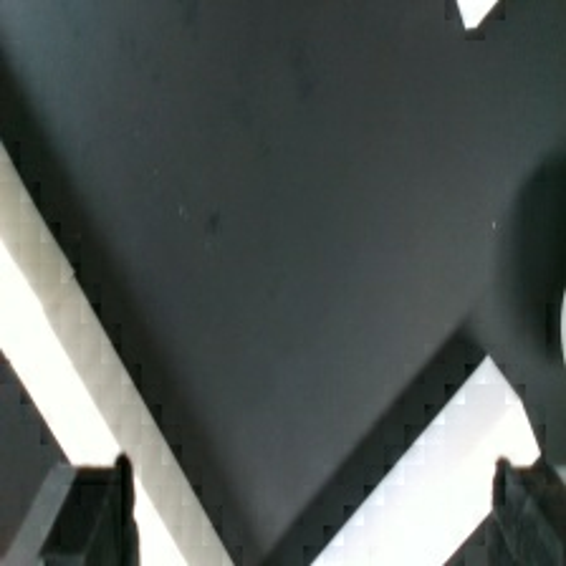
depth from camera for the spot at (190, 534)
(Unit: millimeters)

Roughly 203mm.

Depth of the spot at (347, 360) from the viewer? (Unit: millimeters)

The camera is 211mm from the spot at (347, 360).

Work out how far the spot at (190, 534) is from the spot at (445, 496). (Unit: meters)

0.127m

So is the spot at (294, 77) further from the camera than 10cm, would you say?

Yes

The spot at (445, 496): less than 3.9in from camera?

No

